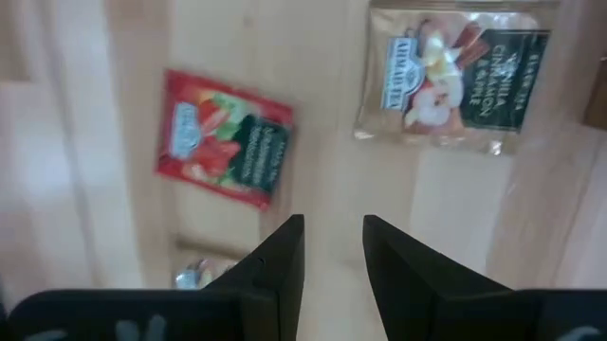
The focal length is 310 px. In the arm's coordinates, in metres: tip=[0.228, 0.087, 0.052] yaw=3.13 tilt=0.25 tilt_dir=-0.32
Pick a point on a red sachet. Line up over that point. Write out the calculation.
Red sachet: at (225, 150)
Spot straight below the gripper: (351, 175)
Gap right in the picture ≈ -0.071 m
Gap up in the picture ≈ 0.011 m
Picture right, in the arm's axes = (cos(yaw), sin(yaw)) = (cos(3.13), sin(3.13)) = (-1.000, 0.012)
Picture up, in the arm's axes = (-sin(yaw), cos(yaw)) = (-0.012, -1.000)
Move = gap right × picture right + gap up × picture up = -0.071 × (-1.000, 0.012) + 0.011 × (-0.012, -1.000) = (0.071, -0.012) m
New position = tip + move = (0.228, 0.087) + (0.071, -0.012) = (0.299, 0.075) m
Distance to move = √(0.071² + (-0.012)²) = 0.072 m
Lined up to begin with (within 0.02 m)? 0.072 ≥ 0.02, so no
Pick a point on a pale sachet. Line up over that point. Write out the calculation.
Pale sachet: at (454, 78)
Spot straight below the gripper: (351, 175)
Gap right in the picture ≈ 0.045 m
Gap up in the picture ≈ 0.051 m
Picture right, in the arm's axes = (cos(yaw), sin(yaw)) = (cos(3.13), sin(3.13)) = (-1.000, 0.012)
Picture up, in the arm's axes = (-sin(yaw), cos(yaw)) = (-0.012, -1.000)
Move = gap right × picture right + gap up × picture up = 0.045 × (-1.000, 0.012) + 0.051 × (-0.012, -1.000) = (-0.046, -0.050) m
New position = tip + move = (0.228, 0.087) + (-0.046, -0.050) = (0.182, 0.037) m
Distance to move = √((-0.046)² + (-0.050)²) = 0.068 m
Lined up to begin with (within 0.02 m)? 0.068 ≥ 0.02, so no
